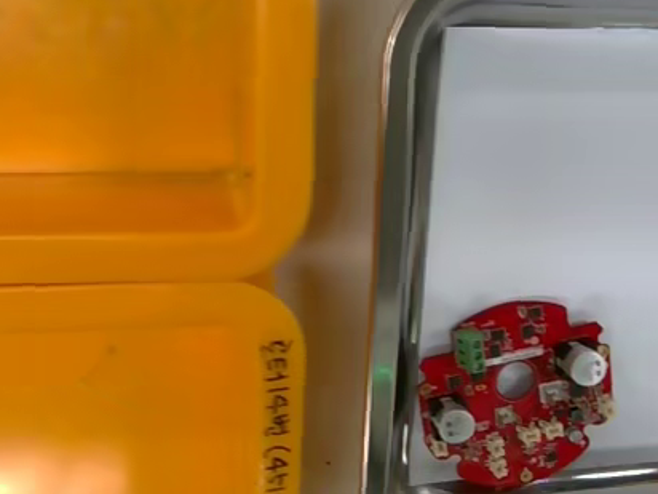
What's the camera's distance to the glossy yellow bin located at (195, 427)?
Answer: Roughly 281 mm
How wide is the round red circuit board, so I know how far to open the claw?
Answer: Roughly 91 mm
